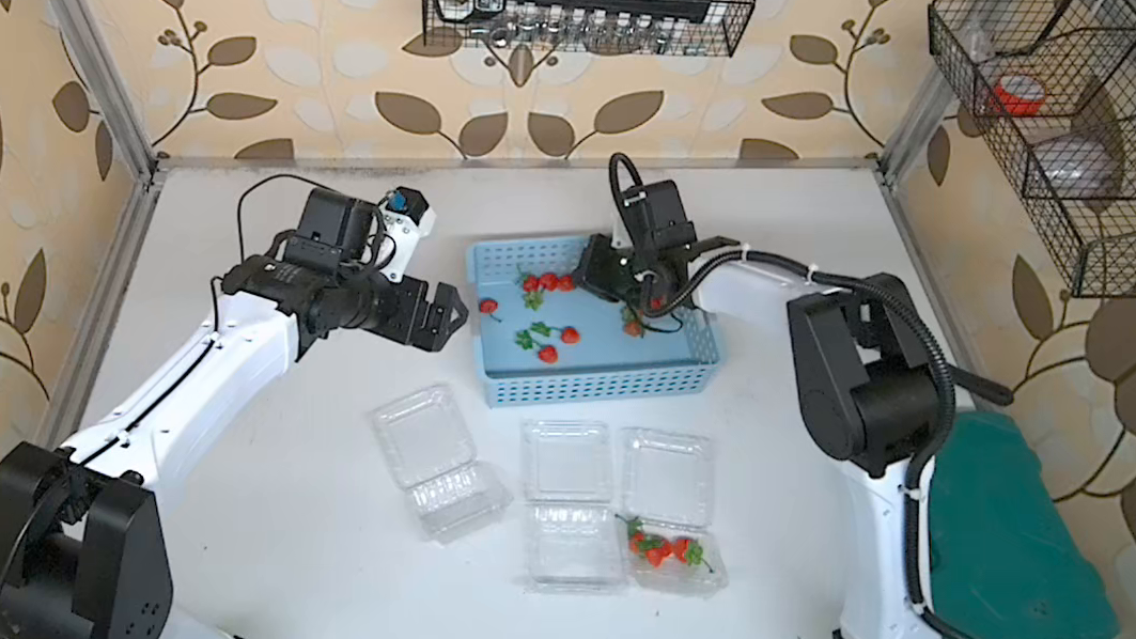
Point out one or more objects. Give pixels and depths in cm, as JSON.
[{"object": "red tape roll", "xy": [1014, 95], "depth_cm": 82.9}]
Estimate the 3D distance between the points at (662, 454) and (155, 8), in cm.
87.3
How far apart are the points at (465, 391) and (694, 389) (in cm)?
28.0
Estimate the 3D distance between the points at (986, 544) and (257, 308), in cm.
79.3
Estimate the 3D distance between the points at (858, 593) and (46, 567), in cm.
60.8
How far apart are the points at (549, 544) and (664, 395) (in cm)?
23.0
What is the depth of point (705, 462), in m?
0.921
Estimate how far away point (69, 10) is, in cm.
103.6
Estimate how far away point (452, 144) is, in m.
1.258
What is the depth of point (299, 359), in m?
0.618
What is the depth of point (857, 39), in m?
1.101
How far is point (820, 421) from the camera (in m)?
0.609
